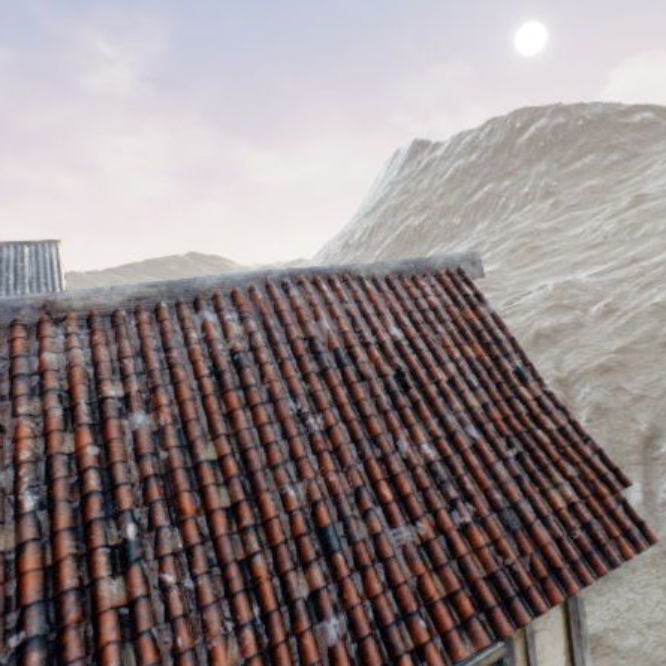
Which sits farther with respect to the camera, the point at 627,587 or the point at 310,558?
the point at 627,587

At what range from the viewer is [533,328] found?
38.6 m

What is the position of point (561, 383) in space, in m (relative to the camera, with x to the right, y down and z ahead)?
(14.88, 3.27, 31.07)

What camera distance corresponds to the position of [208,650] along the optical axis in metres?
3.19

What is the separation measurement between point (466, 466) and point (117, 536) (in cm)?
307

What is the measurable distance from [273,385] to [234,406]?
1.42ft

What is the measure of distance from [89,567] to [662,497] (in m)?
25.2

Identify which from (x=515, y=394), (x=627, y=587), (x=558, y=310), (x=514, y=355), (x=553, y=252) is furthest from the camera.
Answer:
(x=553, y=252)

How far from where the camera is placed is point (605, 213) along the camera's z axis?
60959 mm

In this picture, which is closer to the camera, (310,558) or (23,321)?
(310,558)

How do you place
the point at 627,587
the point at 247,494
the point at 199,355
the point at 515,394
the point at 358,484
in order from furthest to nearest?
the point at 627,587 → the point at 515,394 → the point at 199,355 → the point at 358,484 → the point at 247,494

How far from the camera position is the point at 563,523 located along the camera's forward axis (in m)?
4.54

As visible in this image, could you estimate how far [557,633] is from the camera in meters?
4.67

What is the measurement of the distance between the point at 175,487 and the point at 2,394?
62.7 inches

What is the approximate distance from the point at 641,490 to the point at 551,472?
71.9ft

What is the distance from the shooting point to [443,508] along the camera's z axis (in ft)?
14.1

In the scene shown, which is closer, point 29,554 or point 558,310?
point 29,554

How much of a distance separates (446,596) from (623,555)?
1.91 meters

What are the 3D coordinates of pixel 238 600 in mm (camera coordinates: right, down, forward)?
(-645, 1837, 3392)

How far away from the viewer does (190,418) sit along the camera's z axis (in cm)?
415

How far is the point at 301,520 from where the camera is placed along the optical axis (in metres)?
3.88

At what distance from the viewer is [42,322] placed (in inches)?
171

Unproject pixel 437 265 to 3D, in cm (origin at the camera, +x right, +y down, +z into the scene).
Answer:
(146, -94, 658)
